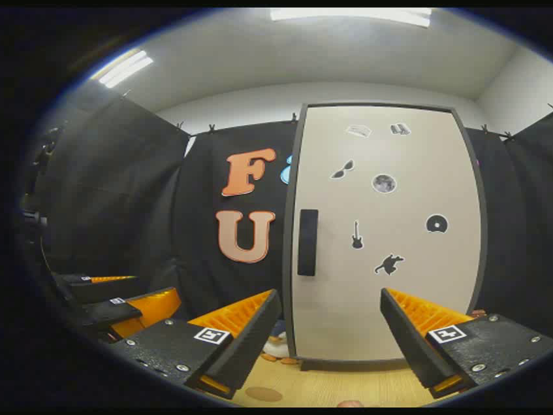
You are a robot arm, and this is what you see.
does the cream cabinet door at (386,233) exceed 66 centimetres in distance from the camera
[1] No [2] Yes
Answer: [1]
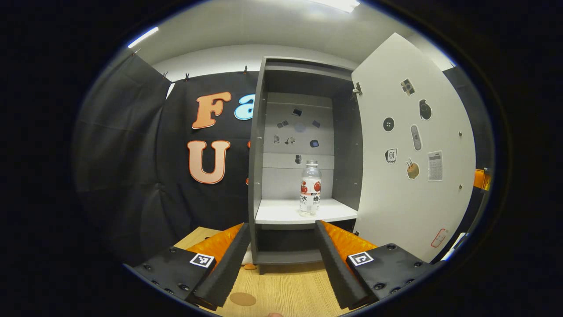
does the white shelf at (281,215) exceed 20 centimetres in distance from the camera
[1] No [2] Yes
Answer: [2]
